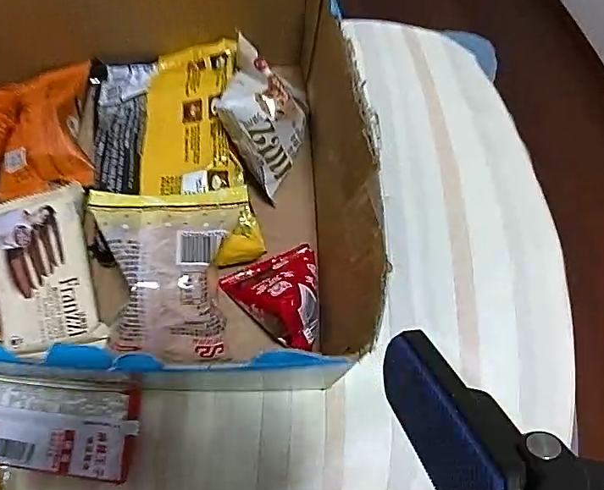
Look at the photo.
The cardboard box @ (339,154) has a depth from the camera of 279 mm.
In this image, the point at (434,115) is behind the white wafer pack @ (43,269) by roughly 115 mm.
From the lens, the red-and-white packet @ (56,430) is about 265 mm away.
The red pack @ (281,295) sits 275 mm from the camera.
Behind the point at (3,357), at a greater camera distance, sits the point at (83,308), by 79 mm.
